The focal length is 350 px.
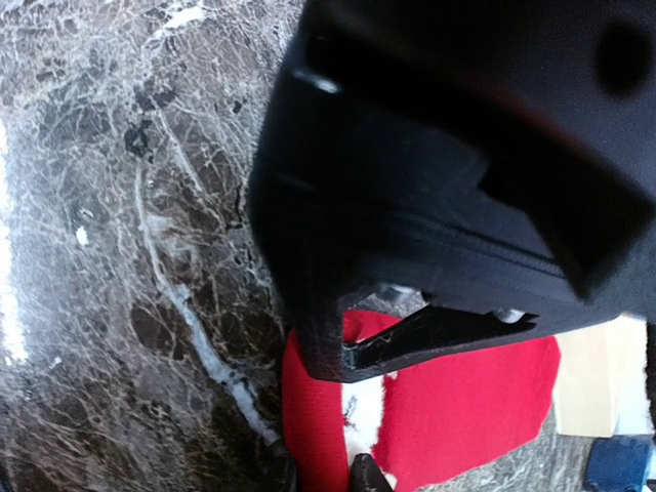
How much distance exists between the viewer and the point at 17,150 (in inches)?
2.14

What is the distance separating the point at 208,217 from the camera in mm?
78

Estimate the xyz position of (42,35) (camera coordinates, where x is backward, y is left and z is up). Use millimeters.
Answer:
(-53, 63, 48)

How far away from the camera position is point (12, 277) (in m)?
0.053

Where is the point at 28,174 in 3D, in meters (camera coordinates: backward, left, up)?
(-0.056, 0.062, 0.015)

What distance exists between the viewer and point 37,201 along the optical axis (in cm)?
5.7

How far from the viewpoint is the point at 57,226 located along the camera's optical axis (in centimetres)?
5.9

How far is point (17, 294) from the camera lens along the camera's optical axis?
0.175ft

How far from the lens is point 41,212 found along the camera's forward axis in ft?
0.189

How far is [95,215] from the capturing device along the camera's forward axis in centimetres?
6.4

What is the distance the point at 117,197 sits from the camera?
0.067m
